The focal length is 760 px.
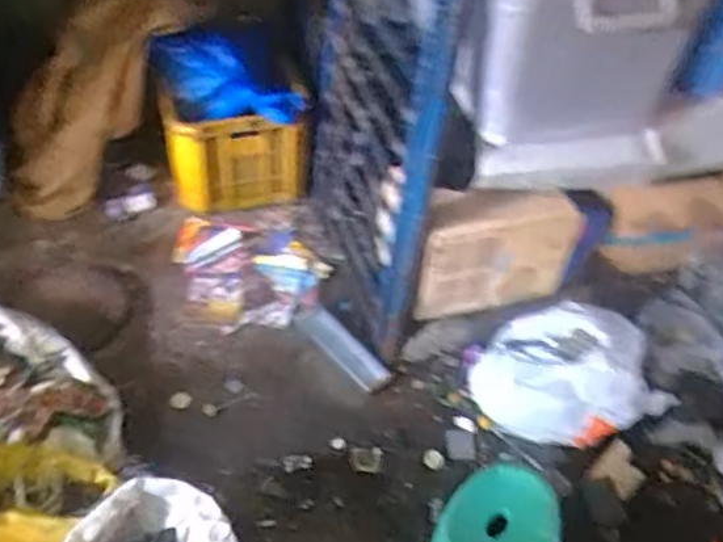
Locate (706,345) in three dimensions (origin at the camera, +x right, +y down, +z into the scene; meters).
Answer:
(0.770, 0.168, 1.690)

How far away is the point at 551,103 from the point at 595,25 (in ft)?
0.524

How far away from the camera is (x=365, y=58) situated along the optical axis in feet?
5.376

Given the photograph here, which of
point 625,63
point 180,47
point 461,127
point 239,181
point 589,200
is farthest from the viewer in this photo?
point 239,181

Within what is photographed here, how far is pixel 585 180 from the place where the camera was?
1.501 meters

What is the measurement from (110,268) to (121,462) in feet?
1.942

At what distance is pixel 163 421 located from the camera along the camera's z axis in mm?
1657

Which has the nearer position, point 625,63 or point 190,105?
point 625,63

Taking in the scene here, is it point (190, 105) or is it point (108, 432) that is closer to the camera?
point (108, 432)

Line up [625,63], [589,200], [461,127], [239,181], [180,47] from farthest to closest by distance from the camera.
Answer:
[239,181], [180,47], [589,200], [461,127], [625,63]

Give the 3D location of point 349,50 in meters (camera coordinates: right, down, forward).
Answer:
(-0.027, -0.490, 1.721)

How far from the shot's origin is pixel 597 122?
135.9 cm

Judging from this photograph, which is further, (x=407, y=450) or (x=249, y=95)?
(x=249, y=95)

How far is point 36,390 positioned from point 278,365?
0.524m

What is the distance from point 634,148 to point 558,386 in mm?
522

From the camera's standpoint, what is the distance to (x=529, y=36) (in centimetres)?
121.9

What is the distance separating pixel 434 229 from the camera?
153.3cm

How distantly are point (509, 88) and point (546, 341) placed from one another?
59.7 cm

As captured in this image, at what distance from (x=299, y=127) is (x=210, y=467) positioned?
840 millimetres

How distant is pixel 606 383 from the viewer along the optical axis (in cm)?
158.3

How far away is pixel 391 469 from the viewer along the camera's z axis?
62.82 inches

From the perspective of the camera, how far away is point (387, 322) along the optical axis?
1.767 meters

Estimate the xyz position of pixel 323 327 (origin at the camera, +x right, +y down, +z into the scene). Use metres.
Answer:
(-0.093, 0.137, 1.824)
